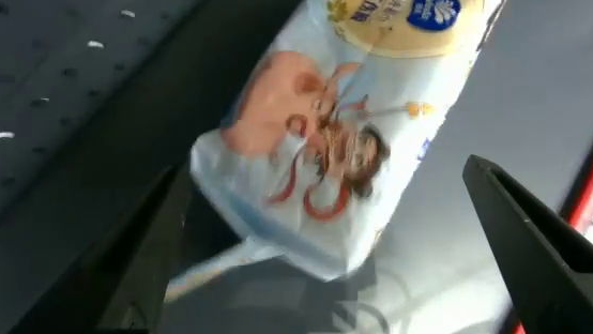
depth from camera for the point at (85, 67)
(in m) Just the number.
0.236

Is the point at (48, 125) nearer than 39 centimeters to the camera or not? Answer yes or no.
yes

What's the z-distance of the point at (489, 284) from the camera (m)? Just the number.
0.196

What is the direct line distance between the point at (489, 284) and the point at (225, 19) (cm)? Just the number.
25.3

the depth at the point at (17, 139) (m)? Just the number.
0.224

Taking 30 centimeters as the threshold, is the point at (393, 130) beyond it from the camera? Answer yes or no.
no

